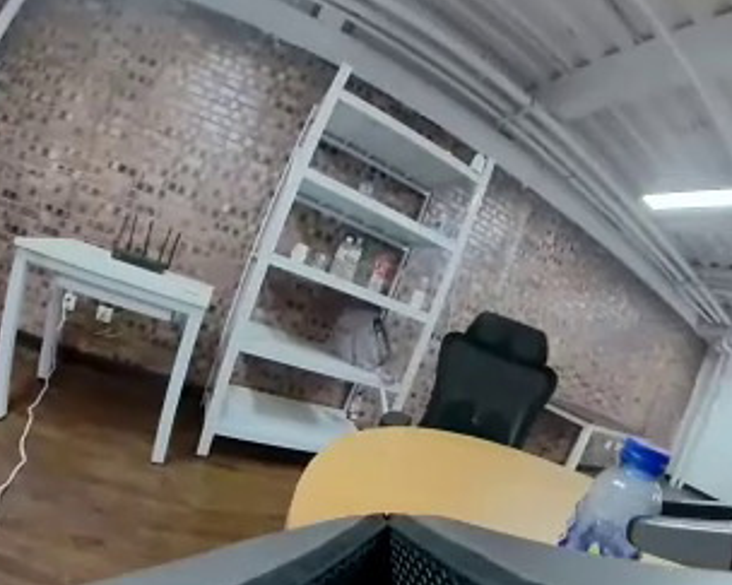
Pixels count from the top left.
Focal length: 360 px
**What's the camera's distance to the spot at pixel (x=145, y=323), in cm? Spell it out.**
One hundred ninety-two centimetres

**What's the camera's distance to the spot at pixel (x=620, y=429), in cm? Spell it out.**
Two hundred forty-eight centimetres

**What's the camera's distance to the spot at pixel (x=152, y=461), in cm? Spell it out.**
One hundred thirty-three centimetres

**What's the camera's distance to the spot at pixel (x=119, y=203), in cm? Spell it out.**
One hundred eighty-four centimetres

